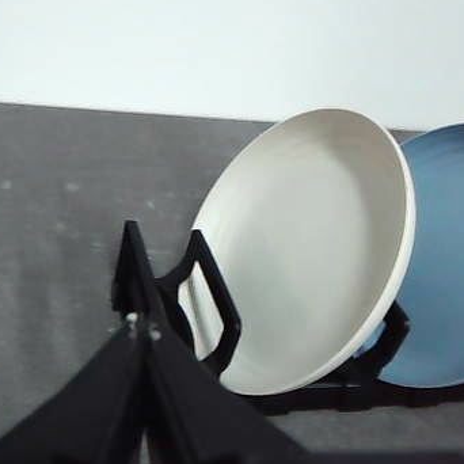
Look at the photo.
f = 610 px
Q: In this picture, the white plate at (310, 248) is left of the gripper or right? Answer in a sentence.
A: From the hand's current position, the white plate at (310, 248) is to the right.
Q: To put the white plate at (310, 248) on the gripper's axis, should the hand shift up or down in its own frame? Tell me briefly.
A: You'd move down.
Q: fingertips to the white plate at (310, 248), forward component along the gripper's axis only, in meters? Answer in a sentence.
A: Moving straight along its axis, the tool tip reaches the level of the white plate at (310, 248) after 0.273 meters.
